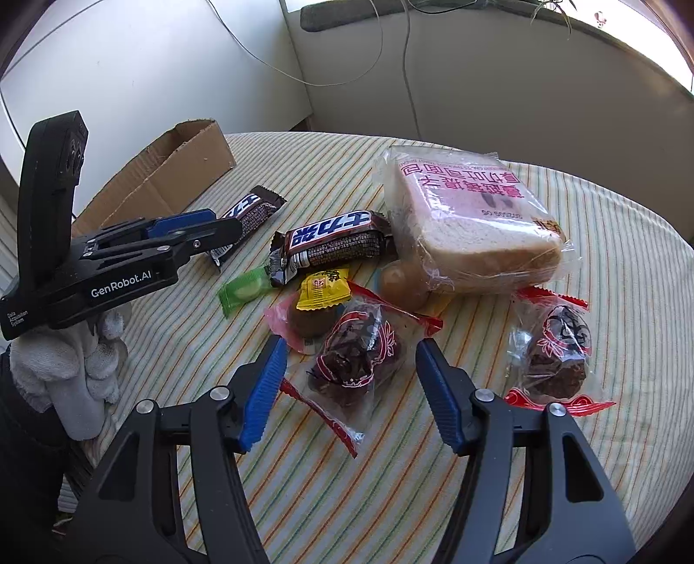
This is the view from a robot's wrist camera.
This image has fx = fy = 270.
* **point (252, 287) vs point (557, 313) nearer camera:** Point (557, 313).
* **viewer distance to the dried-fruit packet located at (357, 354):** 10.3 cm.
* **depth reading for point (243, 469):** 10.5 cm.
